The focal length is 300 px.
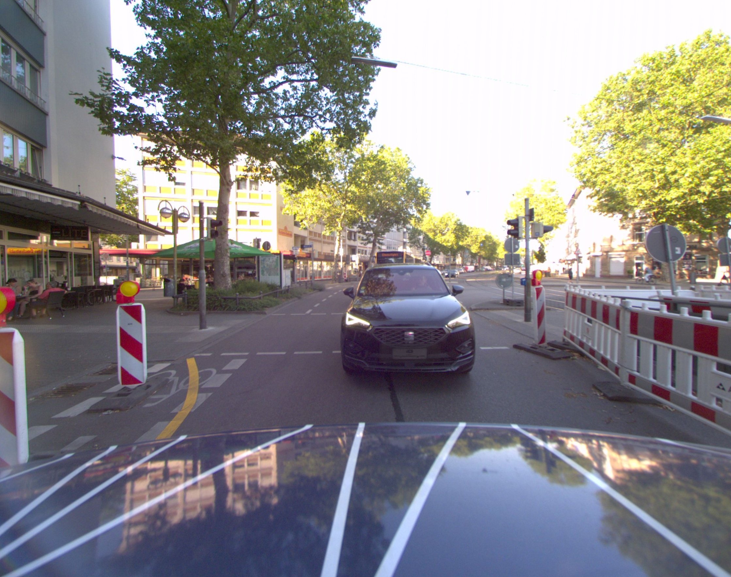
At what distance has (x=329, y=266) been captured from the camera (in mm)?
48182

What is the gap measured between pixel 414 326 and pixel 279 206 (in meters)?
32.1

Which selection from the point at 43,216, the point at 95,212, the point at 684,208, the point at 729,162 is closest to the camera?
the point at 95,212

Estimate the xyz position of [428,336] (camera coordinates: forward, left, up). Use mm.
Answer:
(3567, -738, -567)

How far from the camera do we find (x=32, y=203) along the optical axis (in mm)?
7237

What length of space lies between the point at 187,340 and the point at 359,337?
548 cm

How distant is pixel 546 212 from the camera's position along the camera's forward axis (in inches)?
2008

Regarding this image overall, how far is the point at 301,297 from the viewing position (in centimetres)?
1525

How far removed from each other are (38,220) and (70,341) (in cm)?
762

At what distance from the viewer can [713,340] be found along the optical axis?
8.25 ft

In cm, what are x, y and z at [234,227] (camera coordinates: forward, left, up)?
(3063, 1376, 637)

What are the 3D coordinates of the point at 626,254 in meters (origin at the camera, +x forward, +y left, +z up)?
(40.04, -34.86, 4.64)

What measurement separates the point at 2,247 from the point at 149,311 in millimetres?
4643

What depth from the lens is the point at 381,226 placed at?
4600 centimetres

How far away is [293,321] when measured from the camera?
966 cm

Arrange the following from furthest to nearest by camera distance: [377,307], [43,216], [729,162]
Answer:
[729,162]
[43,216]
[377,307]

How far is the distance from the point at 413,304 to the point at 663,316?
3384 millimetres

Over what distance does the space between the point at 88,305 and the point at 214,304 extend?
7.49 metres

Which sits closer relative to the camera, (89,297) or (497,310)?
(497,310)

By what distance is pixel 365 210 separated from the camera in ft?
93.9

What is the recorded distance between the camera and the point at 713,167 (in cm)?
2094

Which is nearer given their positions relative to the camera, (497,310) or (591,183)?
(497,310)

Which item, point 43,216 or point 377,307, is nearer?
point 377,307
